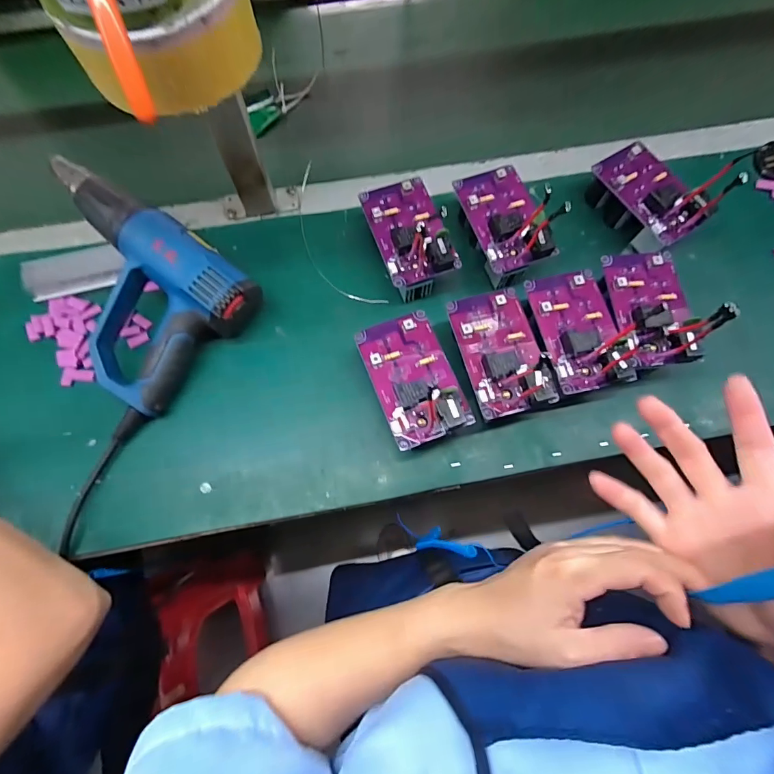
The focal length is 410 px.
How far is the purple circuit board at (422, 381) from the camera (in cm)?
42.7
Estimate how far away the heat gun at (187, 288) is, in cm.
47.3
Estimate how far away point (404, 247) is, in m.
0.47
